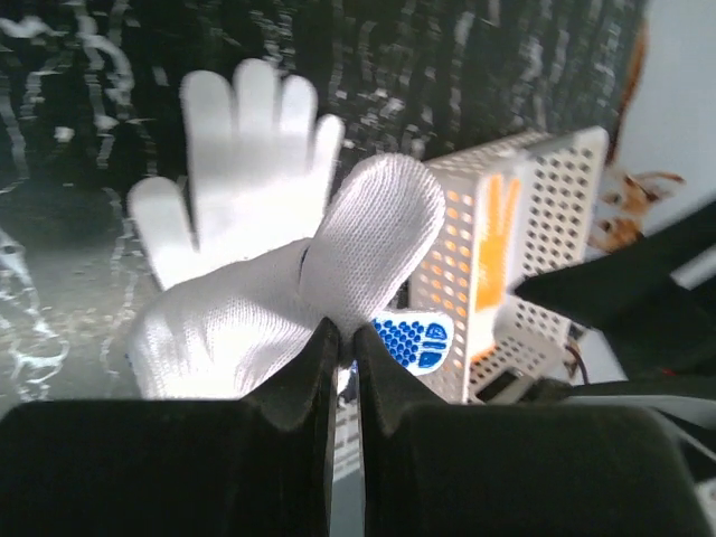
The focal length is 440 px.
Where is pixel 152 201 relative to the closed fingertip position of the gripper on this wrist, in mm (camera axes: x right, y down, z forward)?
(-115, -60, 108)

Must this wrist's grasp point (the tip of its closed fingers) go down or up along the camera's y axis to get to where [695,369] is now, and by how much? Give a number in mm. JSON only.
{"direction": "down", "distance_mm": 30}

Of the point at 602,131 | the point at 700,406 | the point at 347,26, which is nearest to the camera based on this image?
the point at 700,406

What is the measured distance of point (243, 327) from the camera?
0.144 meters

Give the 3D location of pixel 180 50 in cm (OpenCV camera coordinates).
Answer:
(-9.5, -12.5, 24.4)

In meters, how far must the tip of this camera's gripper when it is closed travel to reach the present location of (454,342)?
0.291

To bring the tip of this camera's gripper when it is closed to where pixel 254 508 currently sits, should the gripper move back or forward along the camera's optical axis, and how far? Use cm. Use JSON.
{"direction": "back", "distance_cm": 11.0}

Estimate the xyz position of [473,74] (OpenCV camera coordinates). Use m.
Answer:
(0.116, -0.184, 0.405)

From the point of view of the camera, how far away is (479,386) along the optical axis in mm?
550

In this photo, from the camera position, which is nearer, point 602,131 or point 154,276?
point 154,276

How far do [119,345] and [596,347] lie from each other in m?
0.767

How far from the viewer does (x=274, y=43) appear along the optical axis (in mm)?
277

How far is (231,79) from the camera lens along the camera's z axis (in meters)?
0.266

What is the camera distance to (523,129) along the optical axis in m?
0.485

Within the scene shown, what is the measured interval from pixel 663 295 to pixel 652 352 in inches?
1.26

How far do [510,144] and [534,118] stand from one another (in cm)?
10.7

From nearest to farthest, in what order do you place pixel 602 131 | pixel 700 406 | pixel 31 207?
pixel 700 406 < pixel 31 207 < pixel 602 131

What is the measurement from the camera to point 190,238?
0.278 m

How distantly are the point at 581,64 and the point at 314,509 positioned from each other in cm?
60.5

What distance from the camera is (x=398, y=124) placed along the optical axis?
0.367m

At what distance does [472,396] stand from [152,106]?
466 millimetres

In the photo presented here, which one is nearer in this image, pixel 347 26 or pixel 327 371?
pixel 327 371

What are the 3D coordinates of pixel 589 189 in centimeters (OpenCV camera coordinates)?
(25.3, -8.8, 46.0)

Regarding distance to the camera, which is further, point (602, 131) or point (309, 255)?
point (602, 131)

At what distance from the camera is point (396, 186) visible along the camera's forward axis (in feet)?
0.375

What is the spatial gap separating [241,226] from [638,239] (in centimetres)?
23.6

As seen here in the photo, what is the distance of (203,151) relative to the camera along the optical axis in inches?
10.46
